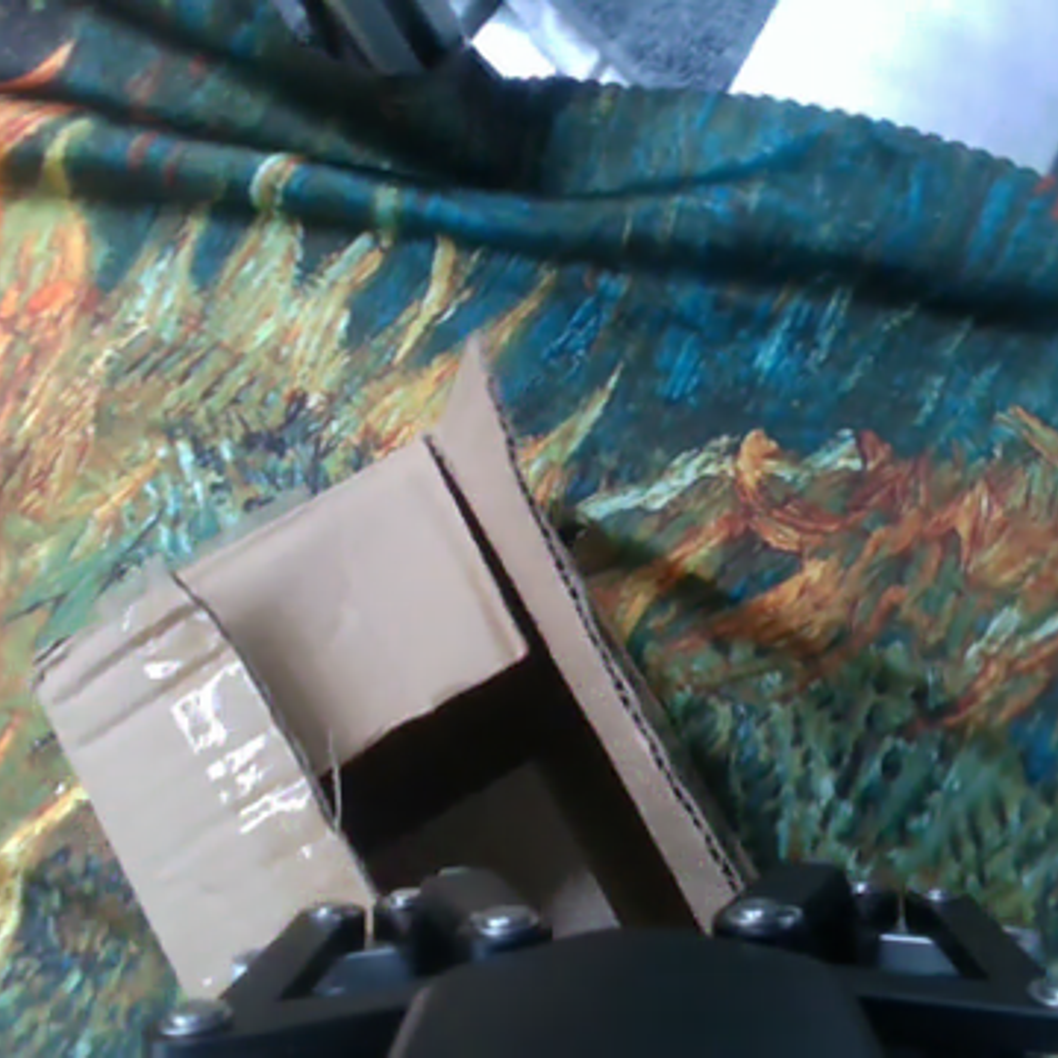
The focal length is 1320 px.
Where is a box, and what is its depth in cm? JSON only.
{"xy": [348, 709], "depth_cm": 30.3}
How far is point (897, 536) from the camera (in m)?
0.436
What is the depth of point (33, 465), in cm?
45.8
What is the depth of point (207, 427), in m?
0.457
